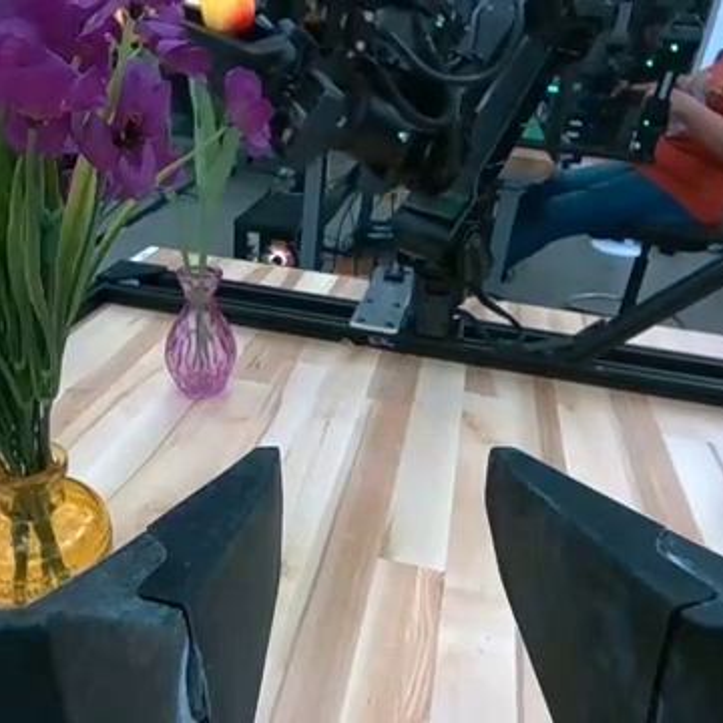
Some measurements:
| gripper-frame in-plane TCP move to the amber vase near <41, 531> | 13.7 centimetres left / 11.0 centimetres down |
| approach-axis distance from fingertips to the amber vase near <41, 531> | 14.8 centimetres |
